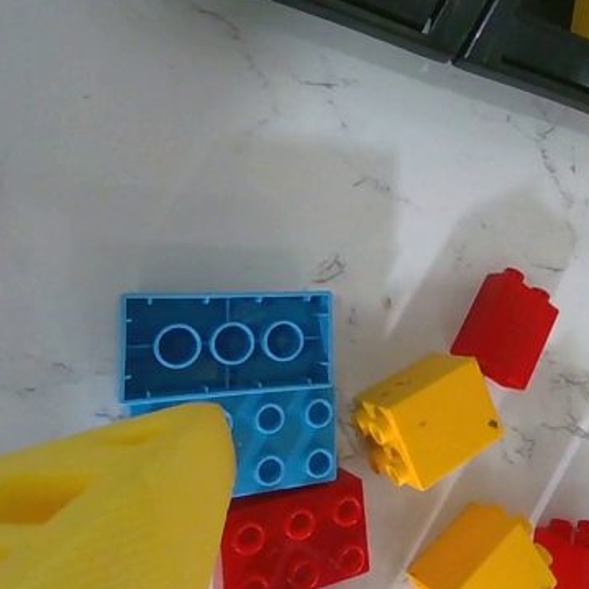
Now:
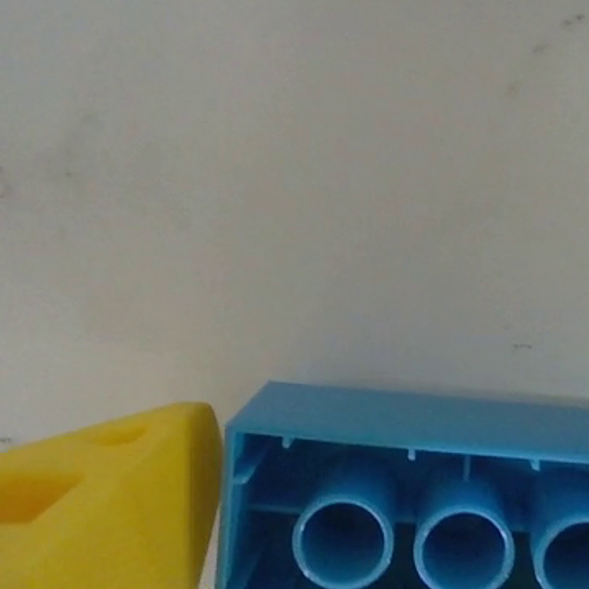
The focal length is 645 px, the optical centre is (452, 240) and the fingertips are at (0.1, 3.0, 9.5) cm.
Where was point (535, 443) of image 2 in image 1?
[259, 291]
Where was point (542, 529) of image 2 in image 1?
[265, 329]
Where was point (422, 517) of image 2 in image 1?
[213, 330]
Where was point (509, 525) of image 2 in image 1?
[250, 330]
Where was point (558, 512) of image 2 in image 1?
[271, 321]
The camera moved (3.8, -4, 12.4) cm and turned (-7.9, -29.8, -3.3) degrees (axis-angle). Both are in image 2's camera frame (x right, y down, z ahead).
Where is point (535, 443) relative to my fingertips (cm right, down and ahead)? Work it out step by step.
Same point in image 1: (259, 291)
Lens distortion: small
Without the rotation = (259, 291) rotated by (7.9, 29.8, 3.3) degrees = (603, 199)
Shift in y = 199 - 443 = -244 px
Pixels from centre = 199 - 240 = -41 px
Depth = (focal length * move down - pixels from centre * move ahead) / shift = (645 * (-4) - (-41) * 12.4) / (-244) = (-2580 - (-508.4)) / (-244) = -2071.6 / (-244) = 8.5 cm
Right of the camera = (x - centre x) * depth / focal length = (535 - 452) * 8.5 / 645 = 1.1 cm
Down from the camera = (y - centre y) * depth / focal length = (443 - 240) * 8.5 / 645 = 2.7 cm
Offset = (right, down, depth) - fingertips = (1.1, 2.7, 8.5) - (0.1, 3.0, 9.5) = (1.0, -0.3, -1.0) cm
Would closing now pinch that exact spot? yes
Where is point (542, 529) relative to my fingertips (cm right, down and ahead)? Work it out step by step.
Same point in image 1: (265, 329)
Lens distortion: small
Without the rotation = (265, 329) rotated by (7.9, 29.8, 3.3) degrees = (607, 236)
Shift in y = 236 - 529 = -293 px
Pixels from centre = 236 - 240 = -4 px
Depth = (focal length * move down - pixels from centre * move ahead) / shift = (645 * (-4) - (-4) * 12.4) / (-293) = (-2580 - (-49.6)) / (-293) = -2530.4 / (-293) = 8.6 cm
Right of the camera = (x - centre x) * depth / focal length = (542 - 452) * 8.6 / 645 = 1.2 cm
Down from the camera = (y - centre y) * depth / focal length = (529 - 240) * 8.6 / 645 = 3.9 cm
Offset = (right, down, depth) - fingertips = (1.2, 3.9, 8.6) - (0.1, 3.0, 9.5) = (1.1, 0.9, -0.9) cm
Would closing now pinch that exact spot? yes
